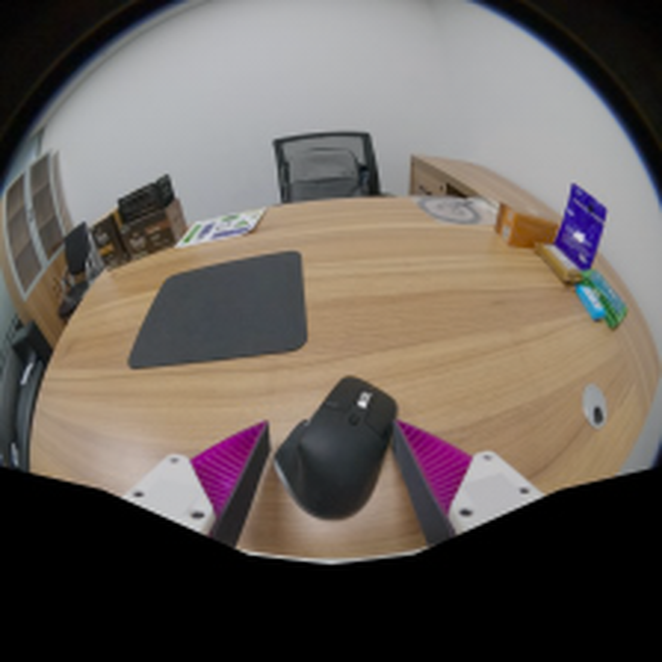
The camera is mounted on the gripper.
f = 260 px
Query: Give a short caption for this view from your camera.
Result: Gripper over a wooden office desk
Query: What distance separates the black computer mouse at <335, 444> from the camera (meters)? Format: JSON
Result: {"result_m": 0.163}
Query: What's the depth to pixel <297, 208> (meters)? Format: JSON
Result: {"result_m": 0.559}
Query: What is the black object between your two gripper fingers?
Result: A computer mouse
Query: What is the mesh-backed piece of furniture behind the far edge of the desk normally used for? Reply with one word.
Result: Sitting
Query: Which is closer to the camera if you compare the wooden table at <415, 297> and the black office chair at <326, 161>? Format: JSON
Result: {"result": "wooden table"}
